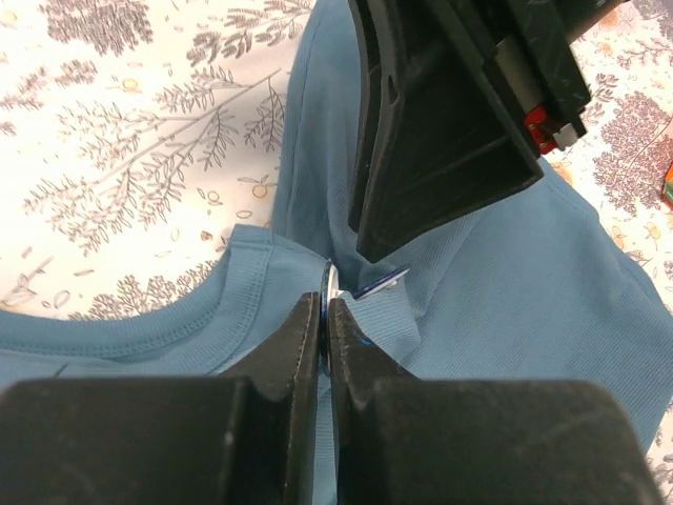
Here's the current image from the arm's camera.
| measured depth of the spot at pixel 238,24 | 27.2 centimeters |
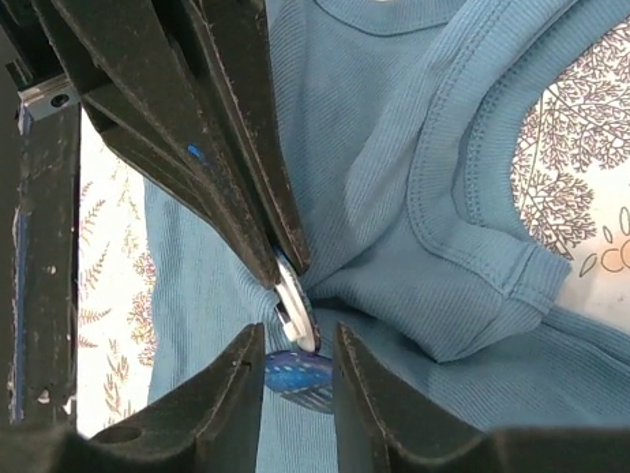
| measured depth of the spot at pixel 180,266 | 30.1 centimeters |
